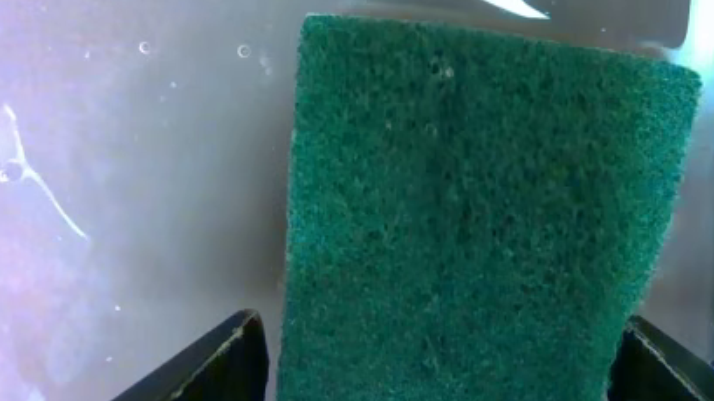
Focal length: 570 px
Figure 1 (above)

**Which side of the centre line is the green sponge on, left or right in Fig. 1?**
right

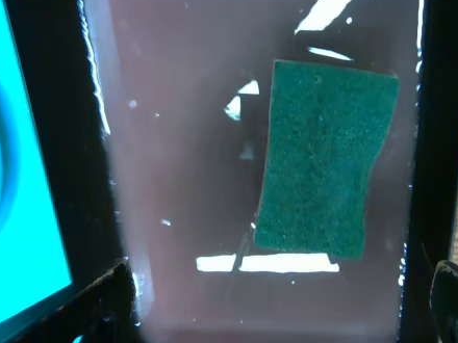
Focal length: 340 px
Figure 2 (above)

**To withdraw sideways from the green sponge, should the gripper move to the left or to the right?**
left

